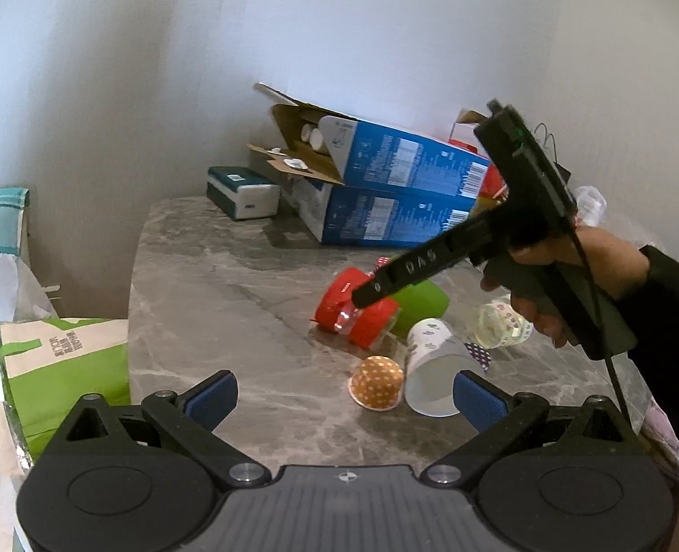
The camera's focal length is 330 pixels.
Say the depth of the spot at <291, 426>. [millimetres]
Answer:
242 mm.
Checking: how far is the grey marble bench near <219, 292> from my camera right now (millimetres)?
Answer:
372 mm.
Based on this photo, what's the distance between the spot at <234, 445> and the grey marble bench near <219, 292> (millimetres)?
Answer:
199 mm.
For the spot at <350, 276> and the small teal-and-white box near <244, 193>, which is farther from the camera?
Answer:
The small teal-and-white box near <244, 193>.
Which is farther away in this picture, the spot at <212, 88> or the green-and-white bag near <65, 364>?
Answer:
The spot at <212, 88>.
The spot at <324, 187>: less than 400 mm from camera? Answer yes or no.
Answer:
No.
